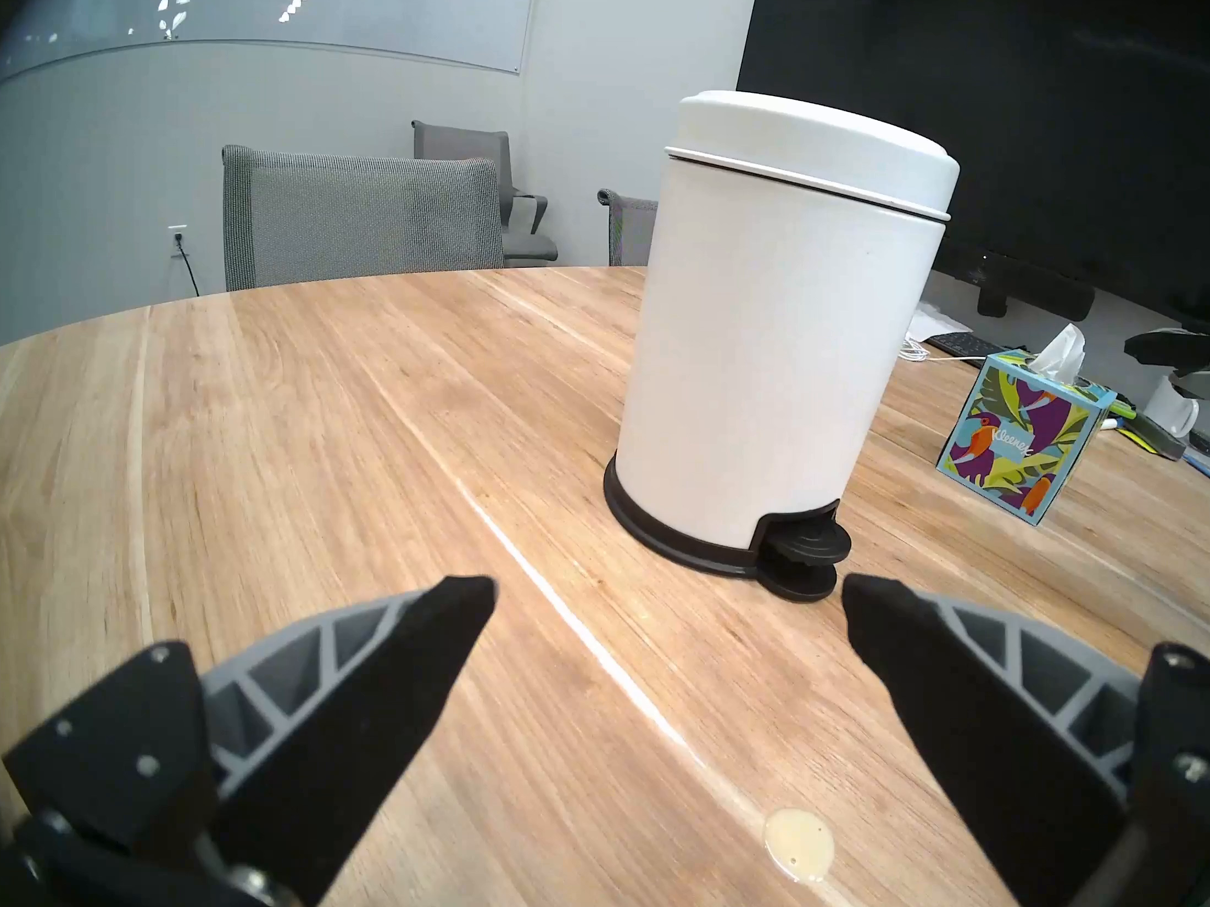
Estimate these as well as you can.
Question: Dragging the mouse pointer from the white tissue to the paler glossy blob in this image, which way would it move, left or right?
Answer: left

Question: If this photo were flipped top-to-bottom, would the white tissue be to the right or left of the paler glossy blob?
Answer: right

Question: If both sat the same distance from one lamp, which of the paler glossy blob or the colourful tissue box at (1021, 427) would cast the smaller shadow?
Answer: the paler glossy blob

Question: In a smallest-to-largest lineup, would putting the paler glossy blob after the colourful tissue box at (1021, 427) be a mistake?
Answer: yes

Question: Pushing it away from the image centre, which direction does the colourful tissue box at (1021, 427) go: left or right?
Answer: right

